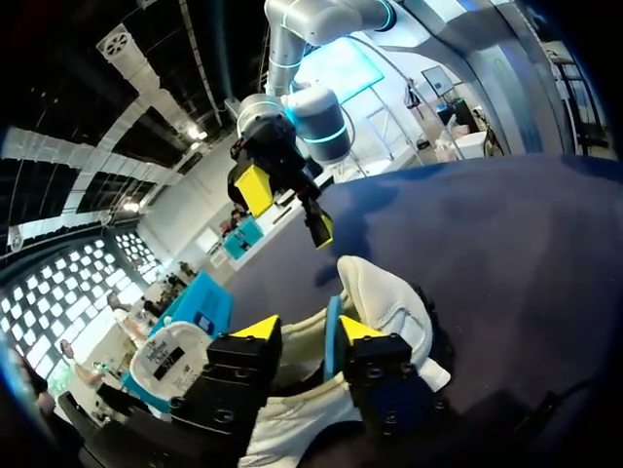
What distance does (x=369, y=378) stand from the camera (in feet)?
0.203

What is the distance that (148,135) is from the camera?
167.23 inches

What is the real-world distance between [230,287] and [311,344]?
71.2 cm

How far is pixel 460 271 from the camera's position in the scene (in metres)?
0.175

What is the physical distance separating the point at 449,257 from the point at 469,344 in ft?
0.370

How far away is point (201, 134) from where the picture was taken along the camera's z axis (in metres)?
5.926

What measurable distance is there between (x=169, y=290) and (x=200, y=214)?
297.9 centimetres

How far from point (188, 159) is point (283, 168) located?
25.616 feet

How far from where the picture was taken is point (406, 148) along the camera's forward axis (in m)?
2.772

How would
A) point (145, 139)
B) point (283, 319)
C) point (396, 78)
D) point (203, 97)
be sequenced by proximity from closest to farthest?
point (283, 319) → point (396, 78) → point (145, 139) → point (203, 97)

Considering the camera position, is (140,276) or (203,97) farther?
(140,276)

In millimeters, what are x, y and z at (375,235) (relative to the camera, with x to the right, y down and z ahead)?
(118, -6, 360)

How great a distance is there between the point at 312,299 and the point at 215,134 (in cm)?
790.0

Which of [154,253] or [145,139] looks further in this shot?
[154,253]

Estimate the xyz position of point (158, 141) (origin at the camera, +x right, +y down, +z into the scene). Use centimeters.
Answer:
(-506.7, -323.5, 492.1)

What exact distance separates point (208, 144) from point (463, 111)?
292.97 inches

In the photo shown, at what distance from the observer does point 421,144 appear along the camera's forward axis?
283.0cm

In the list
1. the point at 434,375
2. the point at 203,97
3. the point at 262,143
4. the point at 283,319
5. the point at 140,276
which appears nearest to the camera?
the point at 434,375

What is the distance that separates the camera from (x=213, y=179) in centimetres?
643.6

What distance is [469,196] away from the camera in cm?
24.1

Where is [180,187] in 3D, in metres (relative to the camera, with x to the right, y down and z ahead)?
(-4.631, -1.829, 6.172)

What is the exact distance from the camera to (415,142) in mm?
3011

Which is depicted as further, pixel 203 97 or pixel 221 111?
pixel 221 111
